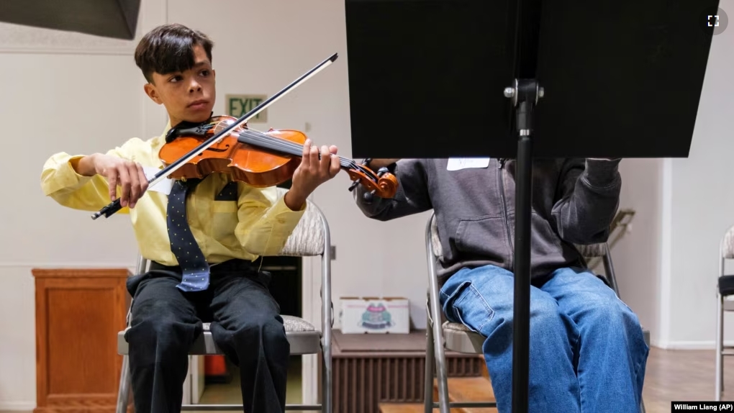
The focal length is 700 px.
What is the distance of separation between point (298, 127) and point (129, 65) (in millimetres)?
946

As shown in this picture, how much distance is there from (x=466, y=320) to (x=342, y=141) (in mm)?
2526

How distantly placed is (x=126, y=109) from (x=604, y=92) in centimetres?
312

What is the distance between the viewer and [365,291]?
390 cm

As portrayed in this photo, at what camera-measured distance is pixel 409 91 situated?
3.49 feet

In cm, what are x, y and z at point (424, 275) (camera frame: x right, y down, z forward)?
(32, 38, 386)

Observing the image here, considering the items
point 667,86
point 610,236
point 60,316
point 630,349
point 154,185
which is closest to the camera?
point 667,86

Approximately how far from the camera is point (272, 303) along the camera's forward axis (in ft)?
4.80

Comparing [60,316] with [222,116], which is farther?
[60,316]

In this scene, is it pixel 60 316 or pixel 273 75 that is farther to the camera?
pixel 273 75

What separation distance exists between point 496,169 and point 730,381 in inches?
83.4

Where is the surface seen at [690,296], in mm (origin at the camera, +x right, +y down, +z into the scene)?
(1898, 526, 4125)

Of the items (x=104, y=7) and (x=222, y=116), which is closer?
(x=222, y=116)

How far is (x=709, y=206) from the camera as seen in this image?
13.6 feet

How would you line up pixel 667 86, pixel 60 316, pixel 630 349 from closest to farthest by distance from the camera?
pixel 667 86 < pixel 630 349 < pixel 60 316

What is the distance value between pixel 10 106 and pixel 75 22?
55cm

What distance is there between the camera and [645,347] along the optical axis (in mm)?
1337

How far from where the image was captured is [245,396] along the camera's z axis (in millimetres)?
1346

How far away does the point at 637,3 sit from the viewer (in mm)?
987

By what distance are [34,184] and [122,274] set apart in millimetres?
912

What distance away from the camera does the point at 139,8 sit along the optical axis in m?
3.77

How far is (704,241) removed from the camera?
4.12m

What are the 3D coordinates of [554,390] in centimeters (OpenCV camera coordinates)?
(33, 33, 125)
